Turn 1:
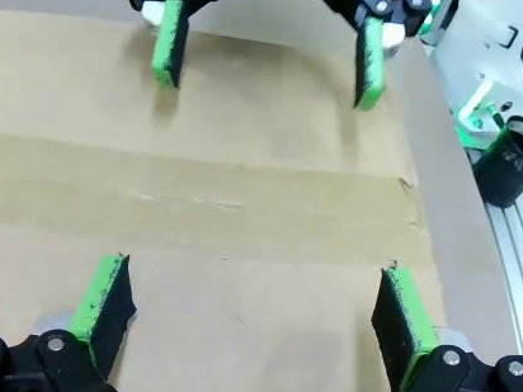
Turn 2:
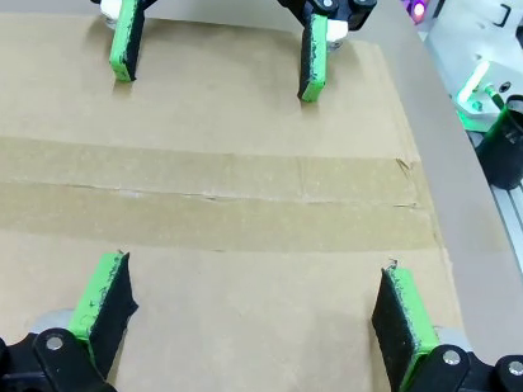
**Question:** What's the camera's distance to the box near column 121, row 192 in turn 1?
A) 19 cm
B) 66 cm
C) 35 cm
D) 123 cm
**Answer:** A) 19 cm

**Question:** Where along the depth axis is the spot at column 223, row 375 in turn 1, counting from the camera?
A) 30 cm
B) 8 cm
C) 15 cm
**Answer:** C) 15 cm

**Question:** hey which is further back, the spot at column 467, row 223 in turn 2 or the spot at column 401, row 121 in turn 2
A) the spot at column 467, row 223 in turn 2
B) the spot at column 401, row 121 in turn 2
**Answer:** A) the spot at column 467, row 223 in turn 2

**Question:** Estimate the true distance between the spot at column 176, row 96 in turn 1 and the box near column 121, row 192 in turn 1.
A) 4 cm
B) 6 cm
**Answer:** B) 6 cm

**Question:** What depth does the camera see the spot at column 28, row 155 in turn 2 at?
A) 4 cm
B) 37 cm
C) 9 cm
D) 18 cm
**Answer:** D) 18 cm

